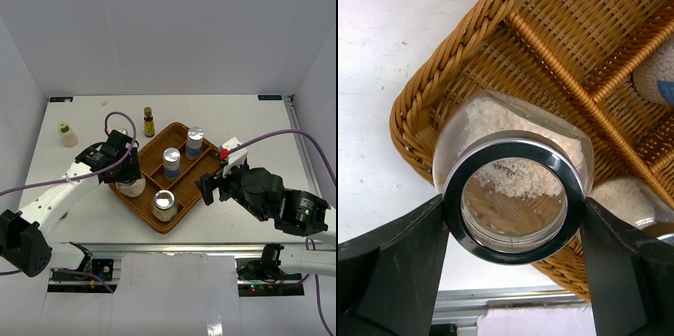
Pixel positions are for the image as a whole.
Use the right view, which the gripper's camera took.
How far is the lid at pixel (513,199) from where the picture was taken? Roughly 14.6 centimetres from the viewpoint.
